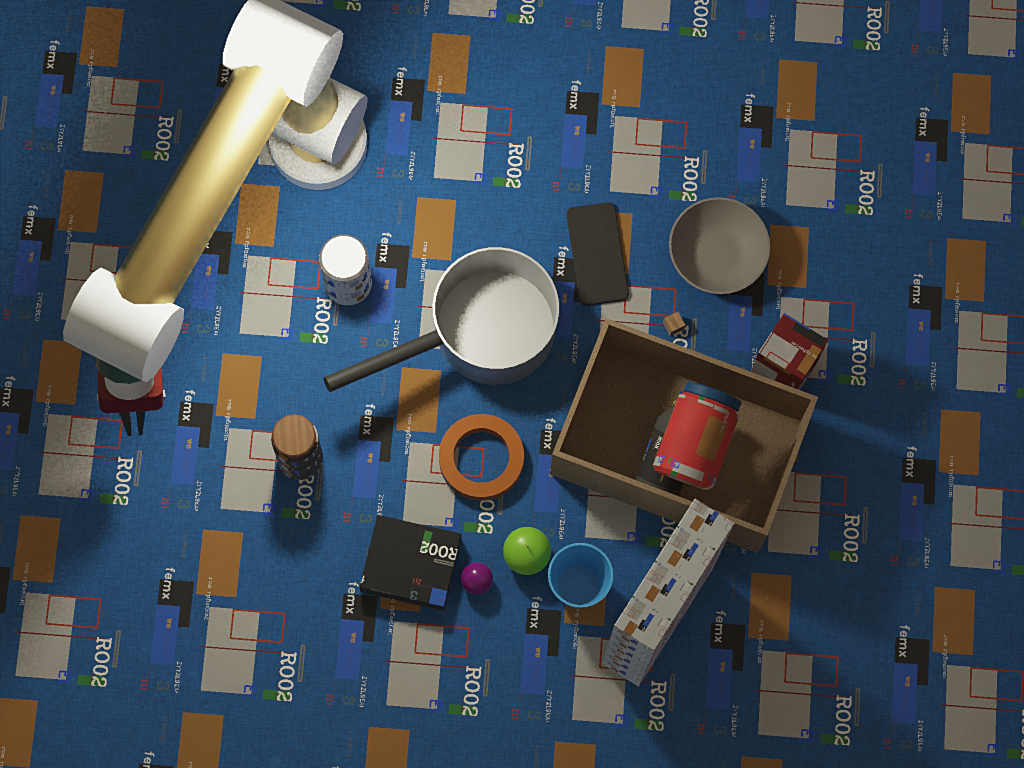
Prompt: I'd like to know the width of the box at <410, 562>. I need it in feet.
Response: 0.4 feet

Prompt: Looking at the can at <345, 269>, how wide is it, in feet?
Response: 0.2 feet

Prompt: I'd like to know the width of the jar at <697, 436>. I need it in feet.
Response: 0.3 feet

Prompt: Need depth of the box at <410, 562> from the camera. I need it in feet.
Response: 11.1 feet

